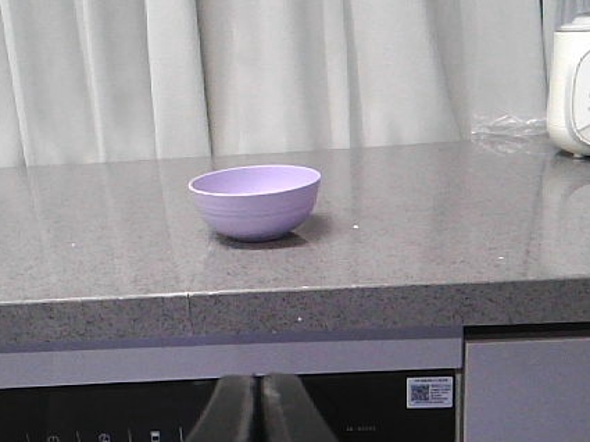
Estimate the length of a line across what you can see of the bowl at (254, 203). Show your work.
Real size: about 11.3 cm
Edges: (197, 208), (315, 199)
Apparent size = sqrt((315 - 197)^2 + (208 - 199)^2) = 118 px
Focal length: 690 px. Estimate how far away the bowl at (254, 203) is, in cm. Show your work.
Depth = focal length * real size / apparent size = 690 * 11.3 / 118 = 66.1 cm
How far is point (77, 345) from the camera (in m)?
0.593
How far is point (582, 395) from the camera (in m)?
0.584
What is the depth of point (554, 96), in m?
0.928
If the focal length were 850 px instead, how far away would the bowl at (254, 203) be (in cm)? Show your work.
Depth = focal length * real size / apparent size = 850 * 11.3 / 118 = 81.4 cm
